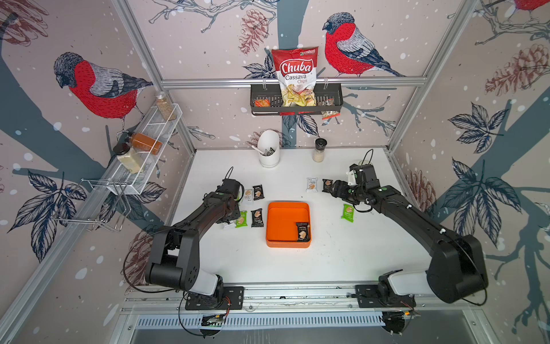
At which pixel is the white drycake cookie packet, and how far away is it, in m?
(312, 182), 1.054 m
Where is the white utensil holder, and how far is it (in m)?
(268, 141), 1.086 m
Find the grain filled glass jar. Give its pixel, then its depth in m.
(168, 113), 0.863 m
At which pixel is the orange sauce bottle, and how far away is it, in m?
(141, 141), 0.737 m
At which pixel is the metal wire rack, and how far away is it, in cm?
(96, 203), 59.5 cm
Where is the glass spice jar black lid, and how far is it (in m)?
(318, 154), 1.134 m
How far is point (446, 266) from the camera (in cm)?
41.2
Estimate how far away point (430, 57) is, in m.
0.888
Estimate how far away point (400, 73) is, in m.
0.951
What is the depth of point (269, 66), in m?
0.929
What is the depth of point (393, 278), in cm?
63.0
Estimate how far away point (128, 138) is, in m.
0.710
